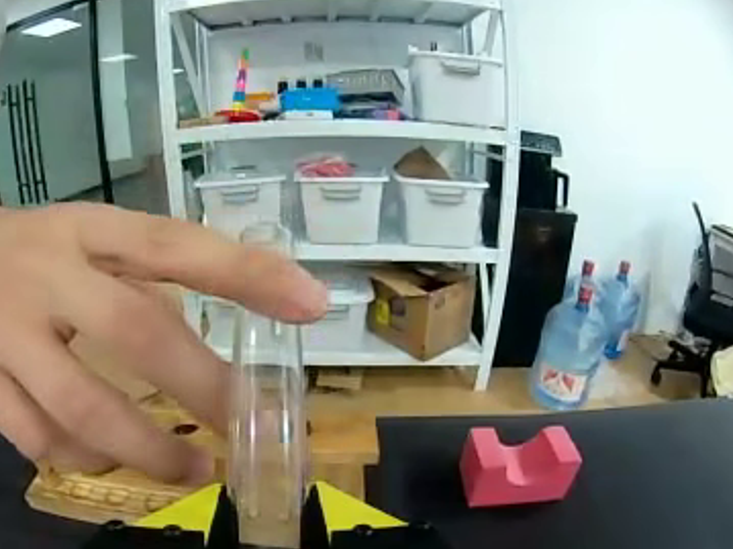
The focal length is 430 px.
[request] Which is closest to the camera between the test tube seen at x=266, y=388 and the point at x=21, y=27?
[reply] the test tube seen at x=266, y=388
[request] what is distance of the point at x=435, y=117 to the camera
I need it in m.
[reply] ~1.316 metres
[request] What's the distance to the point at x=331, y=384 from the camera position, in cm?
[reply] ~158.4 centimetres
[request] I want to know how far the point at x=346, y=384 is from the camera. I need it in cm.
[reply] ~159.1 centimetres
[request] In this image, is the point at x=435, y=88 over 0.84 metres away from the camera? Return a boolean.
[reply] true
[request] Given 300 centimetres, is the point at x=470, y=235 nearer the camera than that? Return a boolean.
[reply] true
